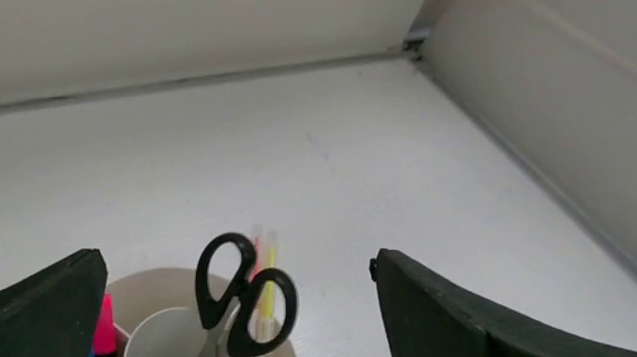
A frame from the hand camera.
Q1. Tell me if the scissors is further right than the fingers. Yes or no?
A1. no

Q2. Compute the distance along the gripper's forward axis from the finger tips to the scissors.
A2. 0.032 meters

